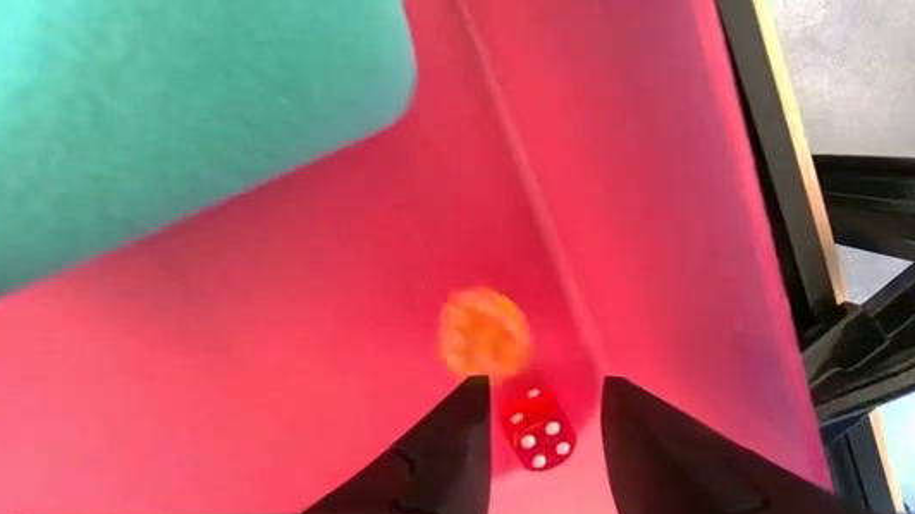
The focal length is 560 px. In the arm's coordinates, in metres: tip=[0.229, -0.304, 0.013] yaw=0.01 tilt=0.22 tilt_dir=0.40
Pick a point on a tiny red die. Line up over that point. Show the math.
Tiny red die: at (537, 428)
Where the gripper would land: (534, 374)
Offset right in the image ≈ 0.000 m
Offset up in the image ≈ -0.011 m
Image right, in the arm's axes = (cos(yaw), sin(yaw)) = (cos(0.01), sin(0.01)) = (1.000, 0.010)
Image up, in the arm's axes = (-sin(yaw), cos(yaw)) = (-0.010, 1.000)
Move = offset right · image right + offset up · image up = 0.000 · (1.000, 0.010) + (-0.011) · (-0.010, 1.000) = (0.000, -0.011) m
Target = tip + move = (0.229, -0.304) + (0.000, -0.011) = (0.229, -0.315) m
Distance to move = √(0.000² + (-0.011)²) = 0.011 m
Already lined up (within 0.02 m)? 0.011 < 0.02, so yes
